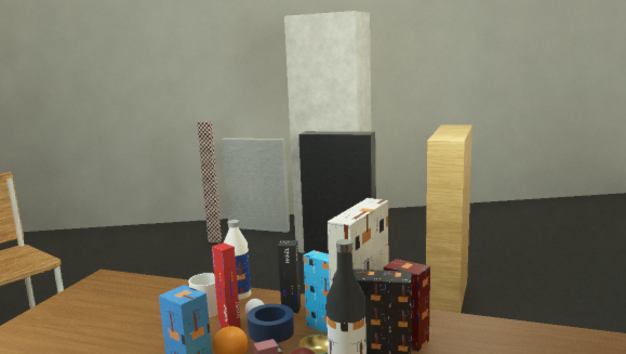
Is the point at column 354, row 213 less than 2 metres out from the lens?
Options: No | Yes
Yes
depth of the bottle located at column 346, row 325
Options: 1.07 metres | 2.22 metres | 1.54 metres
1.07 metres
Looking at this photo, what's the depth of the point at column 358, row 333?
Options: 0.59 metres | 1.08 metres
1.08 metres
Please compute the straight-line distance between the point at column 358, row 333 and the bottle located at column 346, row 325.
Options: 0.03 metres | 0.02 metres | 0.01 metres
0.03 metres
